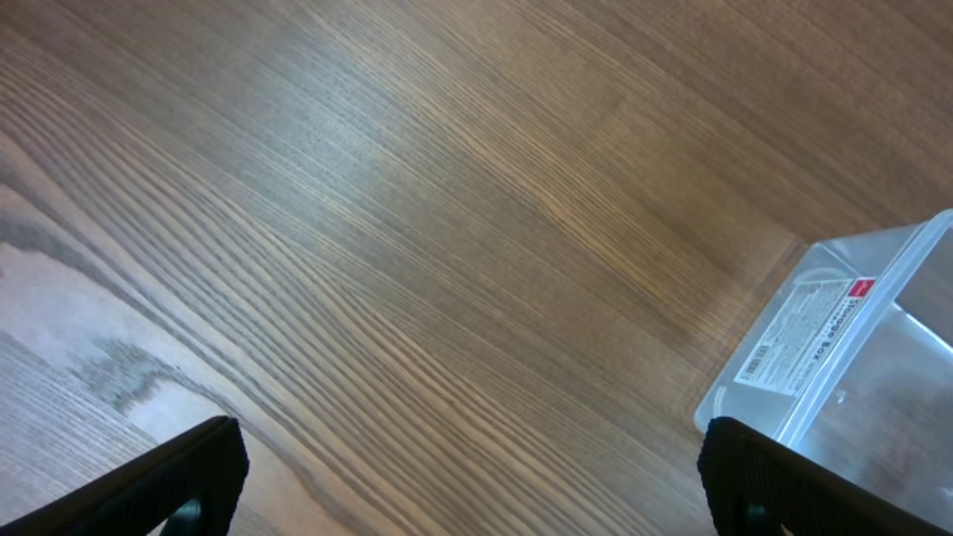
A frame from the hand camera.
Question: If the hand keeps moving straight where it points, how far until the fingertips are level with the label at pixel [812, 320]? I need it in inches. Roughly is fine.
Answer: 6in

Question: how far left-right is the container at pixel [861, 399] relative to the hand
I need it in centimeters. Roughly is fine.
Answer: Right: 28cm

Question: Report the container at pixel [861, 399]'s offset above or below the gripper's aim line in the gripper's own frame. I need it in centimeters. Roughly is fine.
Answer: Down: 16cm

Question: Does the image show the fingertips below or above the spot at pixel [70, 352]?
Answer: Below

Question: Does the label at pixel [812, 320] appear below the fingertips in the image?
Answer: No

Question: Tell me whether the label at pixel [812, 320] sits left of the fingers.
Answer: No

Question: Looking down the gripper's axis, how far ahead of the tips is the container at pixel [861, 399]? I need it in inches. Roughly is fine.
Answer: 8in

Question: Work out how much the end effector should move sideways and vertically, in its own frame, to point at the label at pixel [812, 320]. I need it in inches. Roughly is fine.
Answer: Right: 8in and down: 3in

